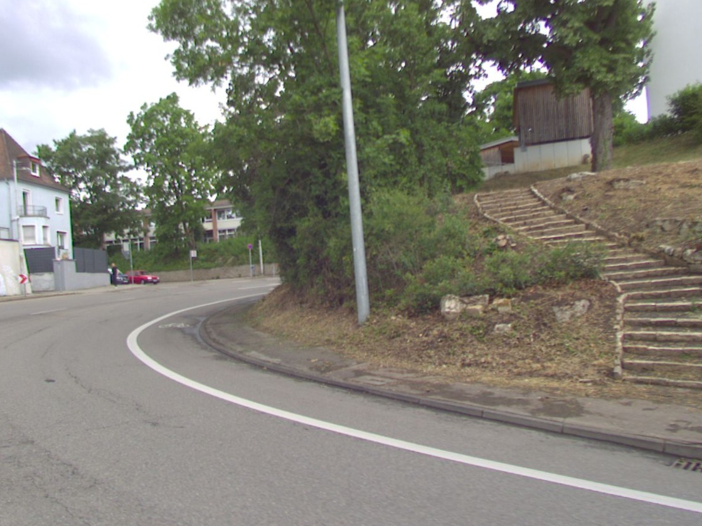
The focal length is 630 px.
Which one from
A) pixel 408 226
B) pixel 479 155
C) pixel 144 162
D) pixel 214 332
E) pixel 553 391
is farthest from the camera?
pixel 144 162

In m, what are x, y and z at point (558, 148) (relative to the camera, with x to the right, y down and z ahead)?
(8.09, -4.36, 25.96)

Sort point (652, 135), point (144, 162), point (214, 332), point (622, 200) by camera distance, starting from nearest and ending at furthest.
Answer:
1. point (622, 200)
2. point (214, 332)
3. point (652, 135)
4. point (144, 162)

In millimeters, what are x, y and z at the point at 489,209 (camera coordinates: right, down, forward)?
(3683, -1401, 17504)

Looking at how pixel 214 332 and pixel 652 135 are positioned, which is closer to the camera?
pixel 214 332

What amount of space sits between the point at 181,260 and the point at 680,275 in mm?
59319

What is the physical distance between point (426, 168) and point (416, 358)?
32.4 ft

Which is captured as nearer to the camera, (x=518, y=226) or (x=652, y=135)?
(x=518, y=226)

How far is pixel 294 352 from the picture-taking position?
1341 centimetres

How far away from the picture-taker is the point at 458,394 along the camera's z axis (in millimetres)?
9243

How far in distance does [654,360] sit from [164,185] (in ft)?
186

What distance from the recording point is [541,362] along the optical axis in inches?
394

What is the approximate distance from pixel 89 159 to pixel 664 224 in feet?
221

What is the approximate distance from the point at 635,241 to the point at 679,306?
3.09 metres

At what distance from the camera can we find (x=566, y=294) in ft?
37.9

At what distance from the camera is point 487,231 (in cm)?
1589

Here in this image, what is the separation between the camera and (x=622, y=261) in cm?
1293

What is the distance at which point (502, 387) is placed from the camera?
930cm

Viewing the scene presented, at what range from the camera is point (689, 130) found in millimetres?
25705

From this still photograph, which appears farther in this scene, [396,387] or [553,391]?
[396,387]

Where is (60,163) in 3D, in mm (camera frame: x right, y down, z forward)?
(-32921, -10926, 68177)

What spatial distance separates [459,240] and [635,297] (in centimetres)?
359

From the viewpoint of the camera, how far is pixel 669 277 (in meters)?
11.9
